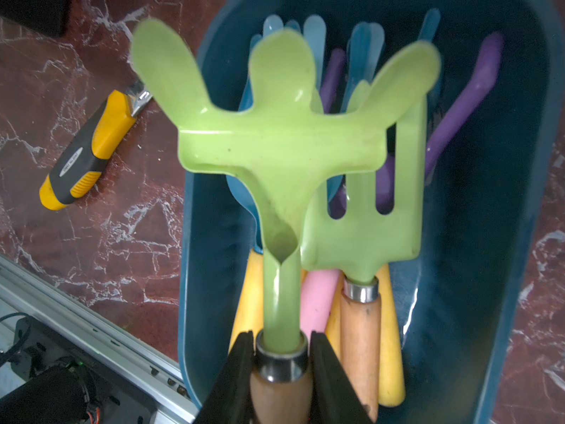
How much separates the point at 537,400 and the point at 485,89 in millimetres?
196

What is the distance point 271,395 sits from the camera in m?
0.07

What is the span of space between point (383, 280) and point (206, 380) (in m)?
0.13

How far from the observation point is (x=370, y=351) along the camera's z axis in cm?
13.5

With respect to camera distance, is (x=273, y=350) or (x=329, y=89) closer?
(x=273, y=350)

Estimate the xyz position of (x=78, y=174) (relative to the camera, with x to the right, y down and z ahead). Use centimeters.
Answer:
(-19.1, -3.3, 22.0)

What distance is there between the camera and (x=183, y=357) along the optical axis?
15.0 centimetres

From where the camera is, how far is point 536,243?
154 mm

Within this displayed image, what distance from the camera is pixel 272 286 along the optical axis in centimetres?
8.0

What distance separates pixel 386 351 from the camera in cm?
15.0

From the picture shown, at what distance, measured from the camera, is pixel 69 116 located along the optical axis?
24.2 cm

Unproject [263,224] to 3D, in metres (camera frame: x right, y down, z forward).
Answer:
(-0.006, 0.004, 0.082)

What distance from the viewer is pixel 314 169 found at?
8.2cm

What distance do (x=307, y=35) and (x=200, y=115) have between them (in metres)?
0.08

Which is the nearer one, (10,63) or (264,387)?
(264,387)

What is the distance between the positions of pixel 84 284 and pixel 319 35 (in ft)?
1.04

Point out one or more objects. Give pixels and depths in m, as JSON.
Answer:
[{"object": "storage box", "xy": [549, 109], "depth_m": 0.092}, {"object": "rake", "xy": [280, 147], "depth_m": 0.080}]

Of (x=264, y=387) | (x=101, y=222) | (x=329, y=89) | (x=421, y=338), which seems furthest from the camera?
(x=101, y=222)
